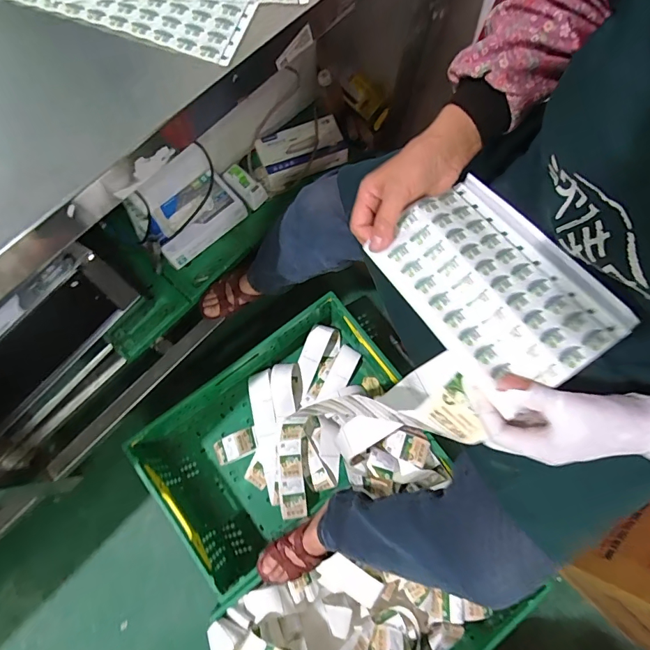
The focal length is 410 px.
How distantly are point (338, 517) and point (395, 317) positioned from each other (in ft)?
1.985

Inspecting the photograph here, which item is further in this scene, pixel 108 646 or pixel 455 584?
pixel 108 646

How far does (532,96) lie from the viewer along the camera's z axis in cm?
37.8

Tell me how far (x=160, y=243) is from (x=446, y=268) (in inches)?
29.34

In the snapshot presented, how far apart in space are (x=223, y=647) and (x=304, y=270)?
2.430ft

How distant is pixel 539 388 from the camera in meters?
0.331

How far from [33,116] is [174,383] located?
83.9 cm

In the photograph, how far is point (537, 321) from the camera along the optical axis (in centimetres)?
35.7

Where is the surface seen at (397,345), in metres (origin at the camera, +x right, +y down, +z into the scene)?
(0.210, 0.059, 1.177)

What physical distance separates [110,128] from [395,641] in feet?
3.406

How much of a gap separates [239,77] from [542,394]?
454mm

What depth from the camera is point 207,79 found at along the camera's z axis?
442mm

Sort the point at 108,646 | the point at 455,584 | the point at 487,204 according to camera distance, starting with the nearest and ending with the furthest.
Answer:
1. the point at 487,204
2. the point at 455,584
3. the point at 108,646

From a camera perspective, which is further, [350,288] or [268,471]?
[350,288]

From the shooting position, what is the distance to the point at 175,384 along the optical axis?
1167mm

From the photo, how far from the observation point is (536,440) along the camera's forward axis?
330 millimetres

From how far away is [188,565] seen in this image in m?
1.063

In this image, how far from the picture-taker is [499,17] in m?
0.390

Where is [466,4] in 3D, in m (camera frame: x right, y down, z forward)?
(0.262, -0.591, 0.754)

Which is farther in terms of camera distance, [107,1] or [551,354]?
[107,1]

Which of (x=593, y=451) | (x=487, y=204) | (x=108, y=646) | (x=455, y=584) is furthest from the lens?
(x=108, y=646)

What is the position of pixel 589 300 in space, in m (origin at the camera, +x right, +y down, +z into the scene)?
(0.234, -0.021, 0.362)

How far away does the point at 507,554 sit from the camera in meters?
0.452
